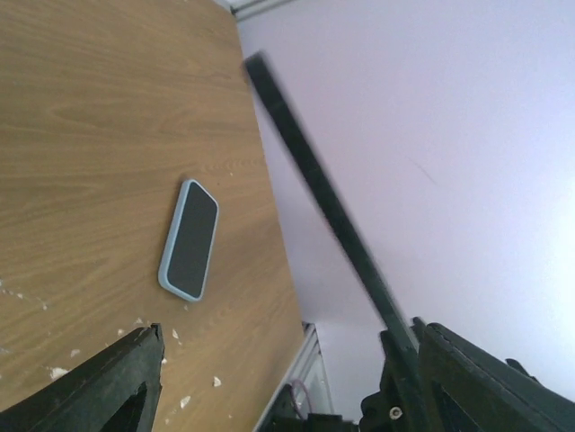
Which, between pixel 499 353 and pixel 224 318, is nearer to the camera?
pixel 224 318

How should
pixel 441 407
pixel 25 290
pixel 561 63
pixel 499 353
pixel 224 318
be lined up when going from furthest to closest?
pixel 499 353 > pixel 561 63 > pixel 224 318 > pixel 25 290 > pixel 441 407

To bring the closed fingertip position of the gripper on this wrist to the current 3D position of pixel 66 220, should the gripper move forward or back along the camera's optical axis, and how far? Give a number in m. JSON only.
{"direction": "forward", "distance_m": 0.214}

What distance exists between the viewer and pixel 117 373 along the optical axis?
0.075 metres

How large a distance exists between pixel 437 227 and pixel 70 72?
65.7 centimetres

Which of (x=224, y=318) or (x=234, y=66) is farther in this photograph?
(x=234, y=66)

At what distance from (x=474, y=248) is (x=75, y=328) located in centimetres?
68.4

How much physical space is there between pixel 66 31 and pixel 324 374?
0.833 metres

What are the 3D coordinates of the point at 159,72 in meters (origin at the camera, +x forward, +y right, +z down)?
(0.457, -0.165, -0.192)

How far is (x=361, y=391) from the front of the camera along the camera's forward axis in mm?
852

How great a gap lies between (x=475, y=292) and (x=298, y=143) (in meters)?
0.743

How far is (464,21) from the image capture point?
2.044 feet

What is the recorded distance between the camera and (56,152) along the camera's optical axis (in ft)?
1.014

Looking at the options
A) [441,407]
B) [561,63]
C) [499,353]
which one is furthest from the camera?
[499,353]

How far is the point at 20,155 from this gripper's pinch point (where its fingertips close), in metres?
0.296

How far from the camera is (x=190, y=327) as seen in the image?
1.445ft

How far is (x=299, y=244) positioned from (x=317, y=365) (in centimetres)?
29.3

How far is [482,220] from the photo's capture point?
0.681 meters

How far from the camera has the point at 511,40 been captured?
60.6cm

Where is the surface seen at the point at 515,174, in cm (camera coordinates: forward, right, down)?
(64.6, 42.4, -8.4)

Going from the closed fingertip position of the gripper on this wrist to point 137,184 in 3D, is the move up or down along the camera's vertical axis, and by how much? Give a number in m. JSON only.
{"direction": "up", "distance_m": 0.073}

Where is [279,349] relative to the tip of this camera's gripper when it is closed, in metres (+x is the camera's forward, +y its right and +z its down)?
(0.572, -0.013, 0.212)

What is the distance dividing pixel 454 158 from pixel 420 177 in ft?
0.228

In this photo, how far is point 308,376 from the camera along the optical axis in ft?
2.525

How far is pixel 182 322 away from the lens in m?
0.430

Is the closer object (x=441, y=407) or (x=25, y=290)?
(x=441, y=407)

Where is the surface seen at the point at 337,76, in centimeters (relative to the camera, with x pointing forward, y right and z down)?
(71.3, 10.4, -28.9)
